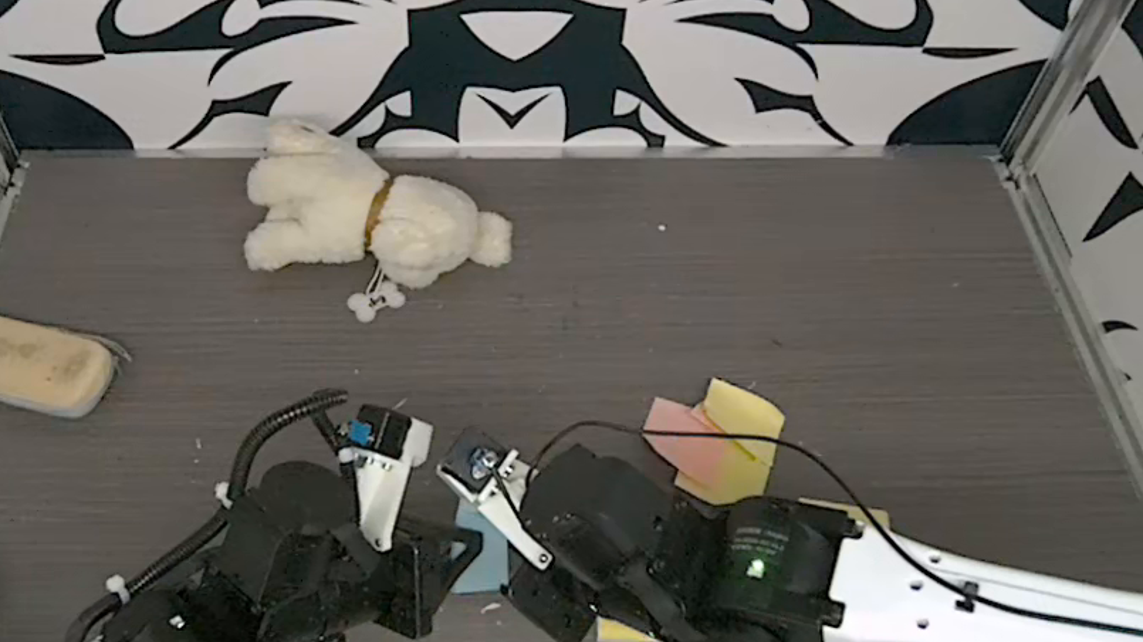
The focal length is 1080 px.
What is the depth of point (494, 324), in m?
1.081
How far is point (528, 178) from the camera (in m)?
1.227
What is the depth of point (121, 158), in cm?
123.9
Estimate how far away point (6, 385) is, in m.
1.006
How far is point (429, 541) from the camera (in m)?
0.708
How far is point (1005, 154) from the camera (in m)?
1.257
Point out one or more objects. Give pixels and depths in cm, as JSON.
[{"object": "cream plush teddy bear", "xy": [313, 191], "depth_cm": 105.4}]
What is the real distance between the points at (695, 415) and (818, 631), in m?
0.482
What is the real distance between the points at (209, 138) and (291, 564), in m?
0.717
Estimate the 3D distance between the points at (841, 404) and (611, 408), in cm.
21.9
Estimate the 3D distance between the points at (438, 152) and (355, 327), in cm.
27.4
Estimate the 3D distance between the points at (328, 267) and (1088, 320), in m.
0.805
